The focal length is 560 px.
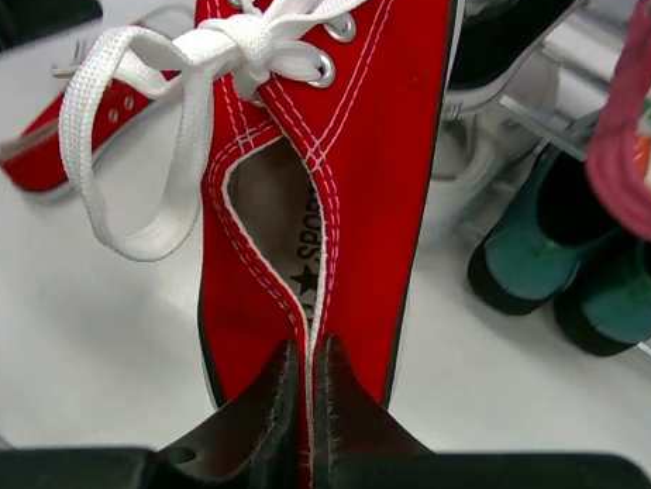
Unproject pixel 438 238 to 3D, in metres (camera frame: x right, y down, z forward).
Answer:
(0.108, -0.005, 0.532)

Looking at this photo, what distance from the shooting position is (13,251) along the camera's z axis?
1.668 ft

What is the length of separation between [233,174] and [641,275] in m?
0.344

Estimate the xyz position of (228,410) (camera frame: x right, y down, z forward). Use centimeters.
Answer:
(-1.6, 2.8, 9.2)

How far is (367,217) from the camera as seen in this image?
153mm

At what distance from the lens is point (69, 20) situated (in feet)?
0.892

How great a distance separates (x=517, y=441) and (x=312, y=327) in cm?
39.2

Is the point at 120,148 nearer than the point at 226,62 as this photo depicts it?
No

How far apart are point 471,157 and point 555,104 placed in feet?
0.622

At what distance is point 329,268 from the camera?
141 millimetres

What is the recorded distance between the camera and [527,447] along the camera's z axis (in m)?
0.459

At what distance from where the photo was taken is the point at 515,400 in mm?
474

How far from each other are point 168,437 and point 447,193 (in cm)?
30.0

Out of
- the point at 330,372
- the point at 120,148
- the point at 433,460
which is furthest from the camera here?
the point at 120,148

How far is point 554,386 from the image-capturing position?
48.0 centimetres

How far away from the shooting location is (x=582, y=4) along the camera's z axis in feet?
1.272

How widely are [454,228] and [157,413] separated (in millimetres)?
316

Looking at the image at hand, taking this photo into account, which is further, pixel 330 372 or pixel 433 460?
pixel 330 372

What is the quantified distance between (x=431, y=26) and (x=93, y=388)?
1.368 feet

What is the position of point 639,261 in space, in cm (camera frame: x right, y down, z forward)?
(22.2, 1.2, 39.0)

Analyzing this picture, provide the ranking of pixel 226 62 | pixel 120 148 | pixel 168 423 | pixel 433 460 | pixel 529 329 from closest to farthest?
pixel 433 460
pixel 226 62
pixel 168 423
pixel 529 329
pixel 120 148

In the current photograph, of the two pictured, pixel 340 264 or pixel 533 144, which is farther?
pixel 533 144

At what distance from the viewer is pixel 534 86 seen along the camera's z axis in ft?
1.691
